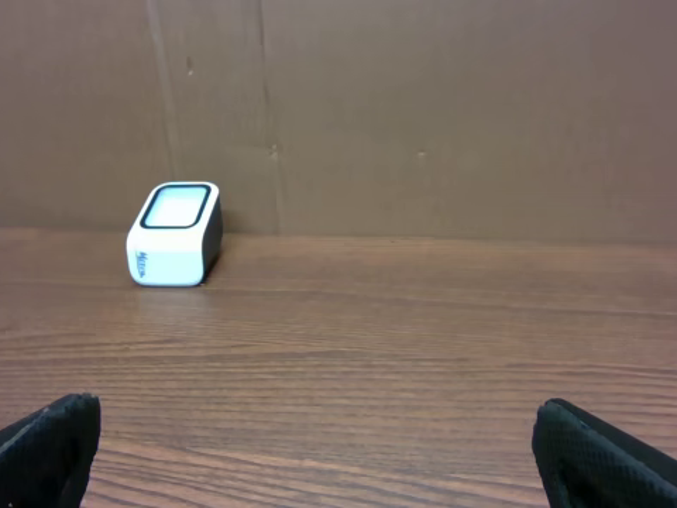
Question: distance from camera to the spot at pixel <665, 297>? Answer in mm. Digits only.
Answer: 487

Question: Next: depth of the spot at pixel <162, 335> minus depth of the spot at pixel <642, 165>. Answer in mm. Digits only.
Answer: -120

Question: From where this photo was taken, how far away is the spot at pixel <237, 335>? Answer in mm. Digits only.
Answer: 435

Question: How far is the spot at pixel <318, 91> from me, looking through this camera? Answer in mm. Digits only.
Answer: 567

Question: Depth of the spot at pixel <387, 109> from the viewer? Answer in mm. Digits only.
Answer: 566

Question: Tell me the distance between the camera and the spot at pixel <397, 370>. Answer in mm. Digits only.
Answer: 386

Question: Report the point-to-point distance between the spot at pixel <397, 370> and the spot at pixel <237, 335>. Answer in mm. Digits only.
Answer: 155

